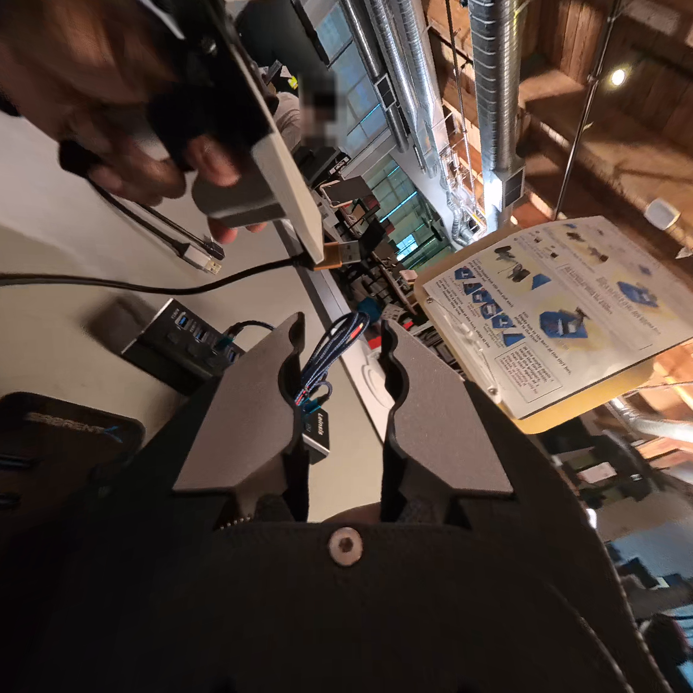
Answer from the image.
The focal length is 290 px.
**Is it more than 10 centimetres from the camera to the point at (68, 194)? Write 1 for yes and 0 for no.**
1

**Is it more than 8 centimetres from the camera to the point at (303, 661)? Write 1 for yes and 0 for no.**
0

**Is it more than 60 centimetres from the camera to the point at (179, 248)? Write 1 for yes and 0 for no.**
0

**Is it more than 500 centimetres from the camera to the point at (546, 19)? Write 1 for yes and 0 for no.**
0

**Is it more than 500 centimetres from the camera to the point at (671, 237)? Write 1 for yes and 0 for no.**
0

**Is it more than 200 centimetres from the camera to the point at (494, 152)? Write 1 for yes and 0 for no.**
1

